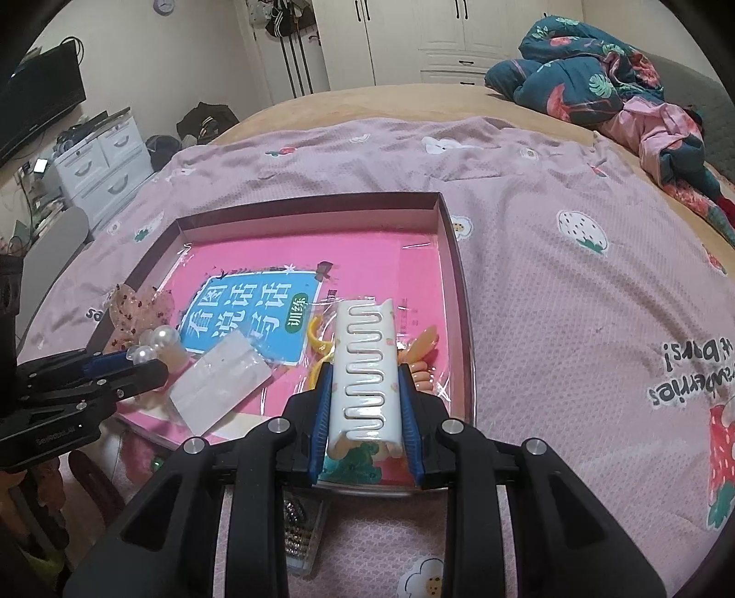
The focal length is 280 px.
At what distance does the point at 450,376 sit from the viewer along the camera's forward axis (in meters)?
0.154

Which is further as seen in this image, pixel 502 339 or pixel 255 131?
pixel 255 131

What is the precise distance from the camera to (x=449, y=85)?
1089mm

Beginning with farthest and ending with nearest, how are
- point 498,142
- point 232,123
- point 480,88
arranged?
point 232,123
point 480,88
point 498,142

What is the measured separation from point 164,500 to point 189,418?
0.394ft

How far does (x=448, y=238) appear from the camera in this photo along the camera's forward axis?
0.665 ft

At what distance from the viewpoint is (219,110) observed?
1.607 m

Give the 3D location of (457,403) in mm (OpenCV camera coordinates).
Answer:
(48, 52, 133)

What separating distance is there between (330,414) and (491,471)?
6.2 cm

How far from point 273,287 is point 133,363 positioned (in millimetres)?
127

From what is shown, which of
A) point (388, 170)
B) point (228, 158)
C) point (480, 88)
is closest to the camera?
point (388, 170)

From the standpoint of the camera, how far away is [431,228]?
24.7cm

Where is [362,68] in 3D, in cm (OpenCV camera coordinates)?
(-1.6, -198.2, 178.4)

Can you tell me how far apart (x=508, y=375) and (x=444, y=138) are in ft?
1.285

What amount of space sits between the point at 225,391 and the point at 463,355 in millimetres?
142

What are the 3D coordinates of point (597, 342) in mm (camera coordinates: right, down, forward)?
(162, 27, 144)

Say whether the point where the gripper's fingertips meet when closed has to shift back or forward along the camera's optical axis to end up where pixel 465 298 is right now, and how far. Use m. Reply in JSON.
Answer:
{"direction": "forward", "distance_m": 0.022}

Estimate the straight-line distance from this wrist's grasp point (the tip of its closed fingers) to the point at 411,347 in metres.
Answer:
0.037

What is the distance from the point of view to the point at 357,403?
0.100 m

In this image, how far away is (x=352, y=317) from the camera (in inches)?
5.09

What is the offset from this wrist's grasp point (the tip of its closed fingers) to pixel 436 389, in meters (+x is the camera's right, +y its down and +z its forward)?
(0.040, 0.013, 0.024)

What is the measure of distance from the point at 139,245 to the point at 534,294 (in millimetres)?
481

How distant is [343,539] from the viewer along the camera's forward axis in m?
0.104

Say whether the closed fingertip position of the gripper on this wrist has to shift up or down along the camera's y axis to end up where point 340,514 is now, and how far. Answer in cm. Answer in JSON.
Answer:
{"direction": "down", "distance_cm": 7.1}

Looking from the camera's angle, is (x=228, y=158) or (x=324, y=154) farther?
(x=228, y=158)

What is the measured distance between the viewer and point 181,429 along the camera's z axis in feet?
0.483

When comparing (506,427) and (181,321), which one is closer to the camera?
(506,427)
